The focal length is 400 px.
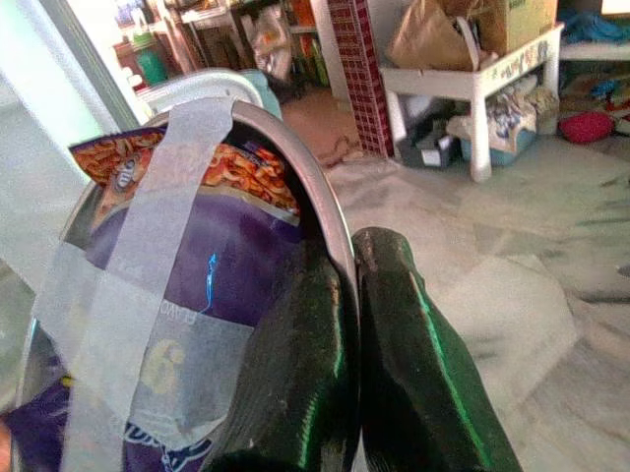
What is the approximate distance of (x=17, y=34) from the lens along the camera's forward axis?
47.2cm

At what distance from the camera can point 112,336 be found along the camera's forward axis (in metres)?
0.110

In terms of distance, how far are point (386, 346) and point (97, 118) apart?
610 mm

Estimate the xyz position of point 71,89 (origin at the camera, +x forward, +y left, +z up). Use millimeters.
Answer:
(522, 325, 190)

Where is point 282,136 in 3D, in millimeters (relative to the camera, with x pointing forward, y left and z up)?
(104, 9, 25)

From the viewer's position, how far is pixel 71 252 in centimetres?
14.7

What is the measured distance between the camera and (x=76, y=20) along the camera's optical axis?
19.21 inches

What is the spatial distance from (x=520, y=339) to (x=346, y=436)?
1.012m

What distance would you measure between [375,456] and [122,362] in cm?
7.6

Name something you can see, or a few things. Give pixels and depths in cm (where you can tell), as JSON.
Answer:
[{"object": "low white table", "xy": [472, 79]}, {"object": "purple snack packet", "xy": [188, 286], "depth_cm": 10.4}]

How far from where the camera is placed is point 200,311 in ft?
0.339

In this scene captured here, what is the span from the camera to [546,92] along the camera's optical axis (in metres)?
1.450

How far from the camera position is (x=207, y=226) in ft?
0.347

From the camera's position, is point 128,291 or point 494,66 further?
point 494,66

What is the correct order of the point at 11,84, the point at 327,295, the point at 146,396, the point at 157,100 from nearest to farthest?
the point at 327,295 → the point at 146,396 → the point at 11,84 → the point at 157,100

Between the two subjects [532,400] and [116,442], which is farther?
[532,400]

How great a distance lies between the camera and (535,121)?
1.438 m

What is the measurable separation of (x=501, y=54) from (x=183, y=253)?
1461 mm
